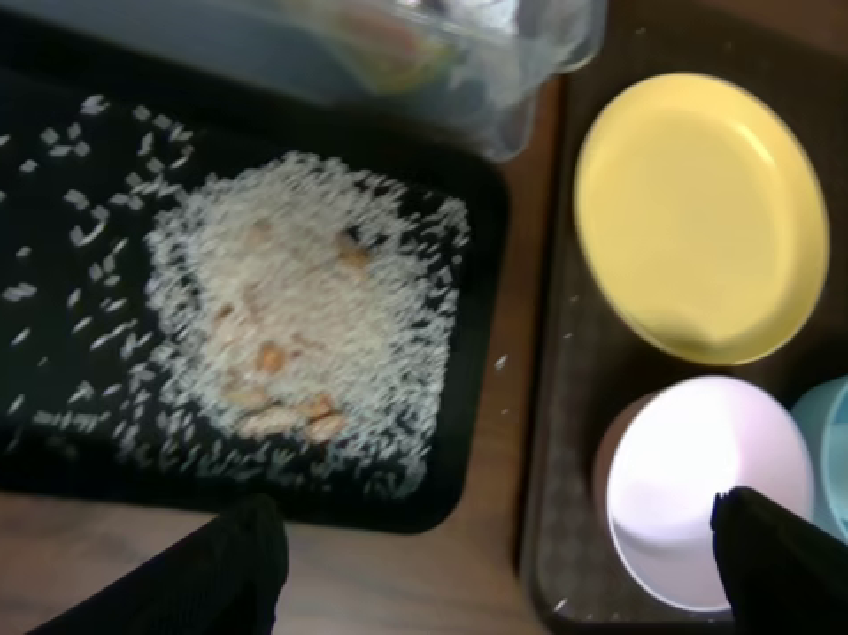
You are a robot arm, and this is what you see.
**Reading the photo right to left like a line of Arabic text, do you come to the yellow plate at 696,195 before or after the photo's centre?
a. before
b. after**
a. before

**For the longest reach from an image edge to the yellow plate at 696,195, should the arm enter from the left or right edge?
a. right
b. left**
b. left

